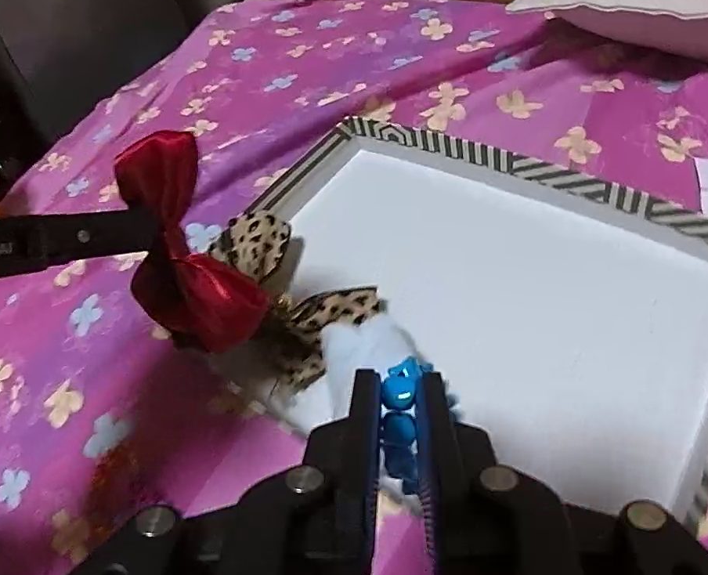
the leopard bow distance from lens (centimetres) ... 32.1
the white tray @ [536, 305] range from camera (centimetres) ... 27.2
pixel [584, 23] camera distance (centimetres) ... 37.2
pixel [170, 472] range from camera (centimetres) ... 26.8
